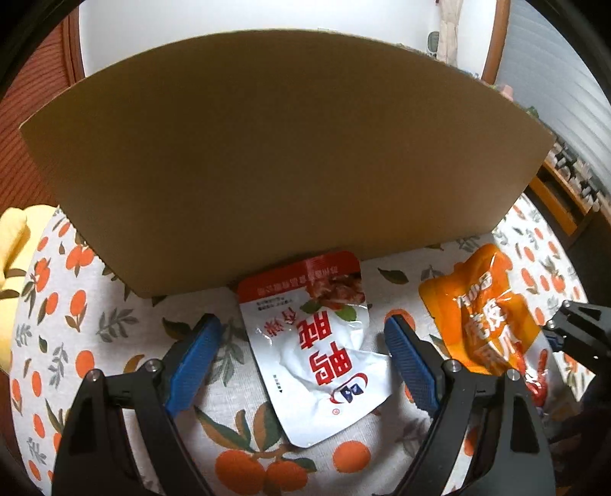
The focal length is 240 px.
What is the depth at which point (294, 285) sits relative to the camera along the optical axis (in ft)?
0.39

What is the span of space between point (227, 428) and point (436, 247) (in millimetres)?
181

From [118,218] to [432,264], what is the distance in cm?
18.3

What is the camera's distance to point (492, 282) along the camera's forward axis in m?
0.11

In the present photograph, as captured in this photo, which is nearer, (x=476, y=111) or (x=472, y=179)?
(x=476, y=111)

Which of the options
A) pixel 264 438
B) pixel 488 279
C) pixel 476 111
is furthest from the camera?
pixel 488 279

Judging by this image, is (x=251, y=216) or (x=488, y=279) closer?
(x=251, y=216)

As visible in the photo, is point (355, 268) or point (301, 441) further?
point (355, 268)

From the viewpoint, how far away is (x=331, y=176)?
8.1 cm

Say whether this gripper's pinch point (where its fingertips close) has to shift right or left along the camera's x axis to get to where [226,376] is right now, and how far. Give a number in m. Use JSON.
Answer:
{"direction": "left", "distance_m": 0.038}

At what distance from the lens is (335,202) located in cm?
9.4

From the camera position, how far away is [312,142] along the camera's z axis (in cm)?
6.7

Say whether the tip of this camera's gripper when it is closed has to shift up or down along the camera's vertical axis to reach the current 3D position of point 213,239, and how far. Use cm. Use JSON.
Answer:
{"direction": "up", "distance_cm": 4.1}

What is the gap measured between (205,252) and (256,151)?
55 millimetres

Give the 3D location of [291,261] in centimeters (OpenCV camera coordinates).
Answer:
(-0.7, 0.4, 12.5)

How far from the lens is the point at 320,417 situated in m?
0.09

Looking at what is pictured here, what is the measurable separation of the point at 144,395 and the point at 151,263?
6.4 cm

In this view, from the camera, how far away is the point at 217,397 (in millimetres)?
94

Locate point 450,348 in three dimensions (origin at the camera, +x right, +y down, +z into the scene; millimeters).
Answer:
(89, 57, 114)

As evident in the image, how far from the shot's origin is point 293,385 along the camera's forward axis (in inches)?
3.77

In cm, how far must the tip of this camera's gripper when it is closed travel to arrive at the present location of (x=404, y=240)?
7.7

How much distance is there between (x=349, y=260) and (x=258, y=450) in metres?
0.11

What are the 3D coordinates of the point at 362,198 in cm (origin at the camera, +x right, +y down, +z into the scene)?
(2.5, -2.3, 9.6)

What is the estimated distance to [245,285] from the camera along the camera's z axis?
0.12 meters

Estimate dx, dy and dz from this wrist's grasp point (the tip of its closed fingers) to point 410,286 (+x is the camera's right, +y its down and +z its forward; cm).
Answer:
(6.9, -1.3, 0.9)

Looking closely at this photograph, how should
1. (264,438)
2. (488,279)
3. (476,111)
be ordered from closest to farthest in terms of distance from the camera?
(476,111), (264,438), (488,279)

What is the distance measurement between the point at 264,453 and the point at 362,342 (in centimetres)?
7.4
